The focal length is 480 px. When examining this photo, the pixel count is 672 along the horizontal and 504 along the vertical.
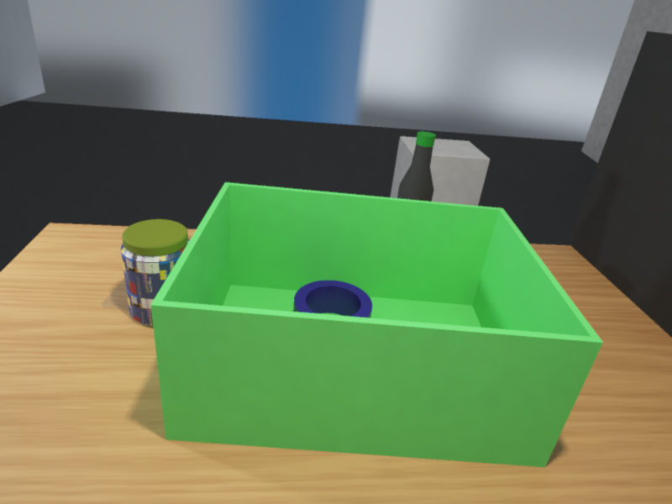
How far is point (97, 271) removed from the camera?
748 mm

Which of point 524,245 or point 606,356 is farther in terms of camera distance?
point 606,356

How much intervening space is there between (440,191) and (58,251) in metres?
1.490

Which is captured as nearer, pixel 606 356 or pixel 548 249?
pixel 606 356

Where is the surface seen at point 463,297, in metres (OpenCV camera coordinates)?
(0.202, 0.073, 0.754)

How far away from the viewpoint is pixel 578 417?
57.5cm

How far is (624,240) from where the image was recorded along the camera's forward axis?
33.42 inches

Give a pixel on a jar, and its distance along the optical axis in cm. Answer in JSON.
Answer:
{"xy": [149, 261], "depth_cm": 59.2}

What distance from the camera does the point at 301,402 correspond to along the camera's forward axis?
0.464 meters

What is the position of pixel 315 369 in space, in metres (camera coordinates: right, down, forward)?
(-0.019, 0.109, 0.443)

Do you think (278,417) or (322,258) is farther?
(322,258)

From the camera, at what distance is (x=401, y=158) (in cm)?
205.1

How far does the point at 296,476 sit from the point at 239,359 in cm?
13.5

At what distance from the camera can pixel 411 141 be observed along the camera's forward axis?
6.626 feet

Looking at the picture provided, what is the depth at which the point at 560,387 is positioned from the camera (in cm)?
45.1

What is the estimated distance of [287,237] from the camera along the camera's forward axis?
705 millimetres

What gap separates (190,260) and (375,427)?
0.255 meters

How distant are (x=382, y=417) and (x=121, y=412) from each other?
0.929 feet
